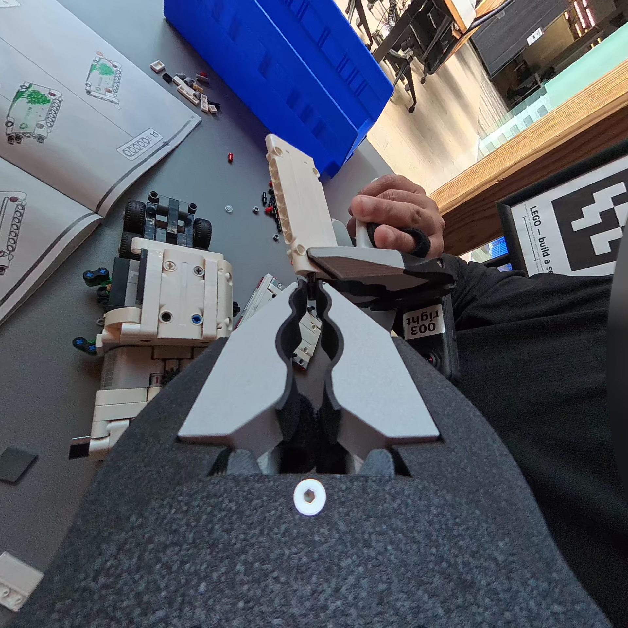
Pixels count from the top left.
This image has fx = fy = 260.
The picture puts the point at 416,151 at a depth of 2676 millimetres.
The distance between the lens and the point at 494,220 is 722 millimetres.
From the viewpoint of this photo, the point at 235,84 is 357 millimetres away.
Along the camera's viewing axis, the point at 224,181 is 317 millimetres out.
